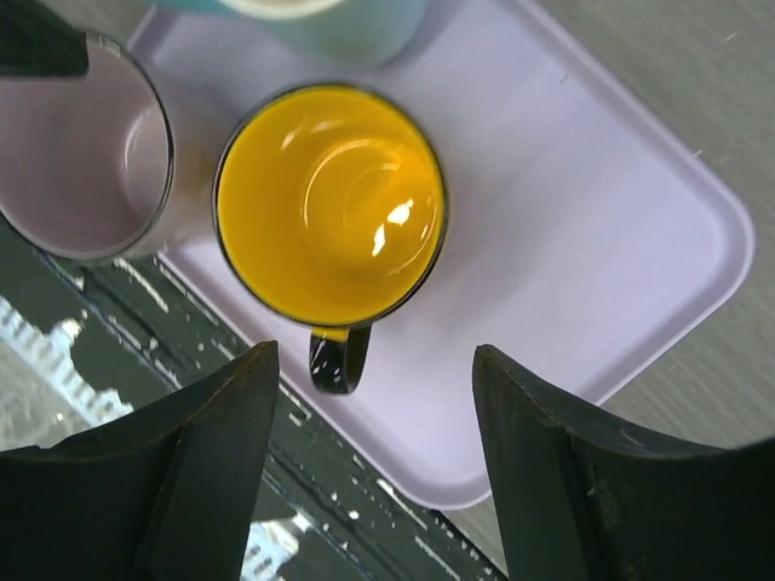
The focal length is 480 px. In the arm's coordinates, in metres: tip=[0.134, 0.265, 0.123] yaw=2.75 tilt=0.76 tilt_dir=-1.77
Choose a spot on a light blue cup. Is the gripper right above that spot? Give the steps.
Light blue cup: at (359, 33)
Going straight down, the gripper lands at: (413, 303)
Offset right in the image ≈ -0.013 m
Offset up in the image ≈ 0.110 m
Image right, in the arm's axes = (cos(yaw), sin(yaw)) = (cos(2.75), sin(2.75)) = (-0.924, 0.382)
Image up, in the arm's axes = (-sin(yaw), cos(yaw)) = (-0.382, -0.924)
Move = offset right × image right + offset up × image up = -0.013 × (-0.924, 0.382) + 0.110 × (-0.382, -0.924) = (-0.030, -0.107) m
New position = tip + move = (0.134, 0.265) + (-0.030, -0.107) = (0.104, 0.158) m
Distance to move = √((-0.030)² + (-0.107)²) = 0.111 m
Lined up (within 0.02 m)? 0.111 ≥ 0.02, so no
